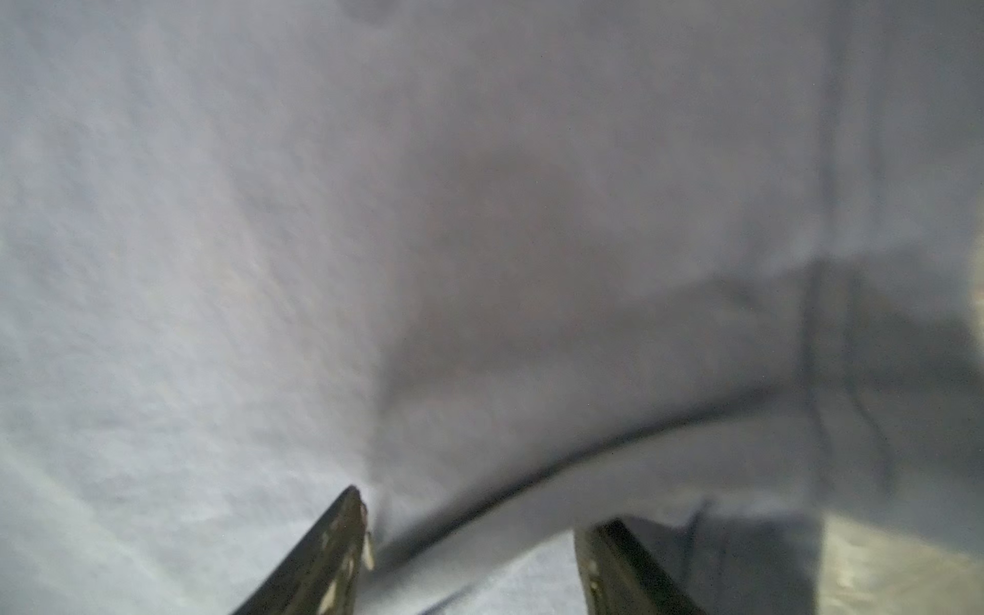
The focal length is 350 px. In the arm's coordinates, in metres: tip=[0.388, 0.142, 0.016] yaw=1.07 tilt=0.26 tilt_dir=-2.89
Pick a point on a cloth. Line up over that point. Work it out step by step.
Cloth: at (541, 267)
Spot straight below the gripper: (473, 495)
Offset right in the image ≈ 0.015 m
Offset up in the image ≈ 0.061 m
Image right, in the arm's axes = (cos(yaw), sin(yaw)) = (cos(1.07), sin(1.07)) = (0.480, 0.877)
Image up, in the arm's axes = (-sin(yaw), cos(yaw)) = (-0.877, 0.480)
Move = offset right * image right + offset up * image up = 0.015 * (0.480, 0.877) + 0.061 * (-0.877, 0.480) = (-0.046, 0.042) m
Target = tip + move = (0.388, 0.142) + (-0.046, 0.042) = (0.342, 0.184) m
Distance to move = sqrt((-0.046)^2 + 0.042^2) = 0.062 m
Lined up before the move (within 0.02 m)? 0.062 >= 0.02, so no
